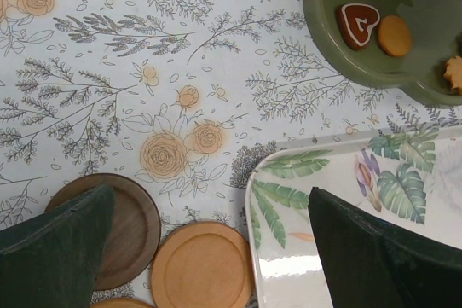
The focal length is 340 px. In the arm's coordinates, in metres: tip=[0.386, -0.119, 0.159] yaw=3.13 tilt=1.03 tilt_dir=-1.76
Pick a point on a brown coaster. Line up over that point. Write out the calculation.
Brown coaster: pixel (201, 270)
Going straight down, the gripper lands at: (166, 196)
Gap right in the picture ≈ 0.031 m
Gap up in the picture ≈ -0.062 m
Picture right, in the arm's axes = (cos(yaw), sin(yaw)) = (cos(3.13), sin(3.13)) = (-1.000, 0.012)
Picture up, in the arm's axes = (-sin(yaw), cos(yaw)) = (-0.012, -1.000)
Move = gap right · picture right + gap up · picture up = 0.031 · (-1.000, 0.012) + (-0.062) · (-0.012, -1.000) = (-0.030, 0.062) m
Goal = tip + move = (0.386, -0.119) + (-0.030, 0.062) = (0.356, -0.057) m
Distance to move = √((-0.030)² + 0.062²) = 0.069 m
Already lined up (within 0.02 m)? 0.069 ≥ 0.02, so no
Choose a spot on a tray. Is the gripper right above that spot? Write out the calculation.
Tray: pixel (387, 175)
Going straight down, the gripper lands at: (166, 196)
Gap right in the picture ≈ 0.219 m
Gap up in the picture ≈ 0.023 m
Picture right, in the arm's axes = (cos(yaw), sin(yaw)) = (cos(3.13), sin(3.13)) = (-1.000, 0.012)
Picture up, in the arm's axes = (-sin(yaw), cos(yaw)) = (-0.012, -1.000)
Move = gap right · picture right + gap up · picture up = 0.219 · (-1.000, 0.012) + 0.023 · (-0.012, -1.000) = (-0.219, -0.020) m
Goal = tip + move = (0.386, -0.119) + (-0.219, -0.020) = (0.167, -0.139) m
Distance to move = √((-0.219)² + (-0.020)²) = 0.220 m
Lined up (within 0.02 m)? 0.220 ≥ 0.02, so no
